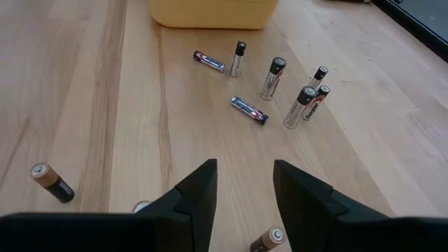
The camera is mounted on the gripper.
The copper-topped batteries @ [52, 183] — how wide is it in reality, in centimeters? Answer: 1.1 centimeters
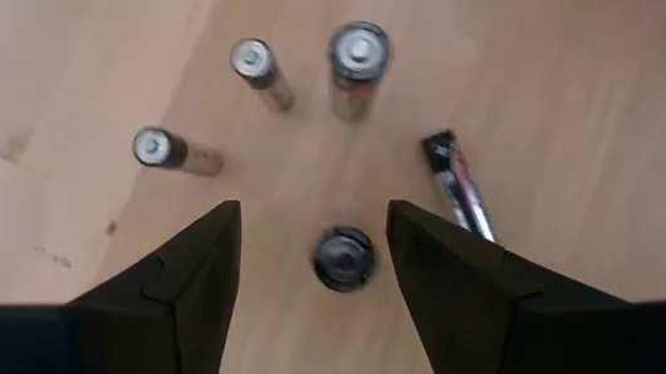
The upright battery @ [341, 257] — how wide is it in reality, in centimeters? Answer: 1.4 centimeters
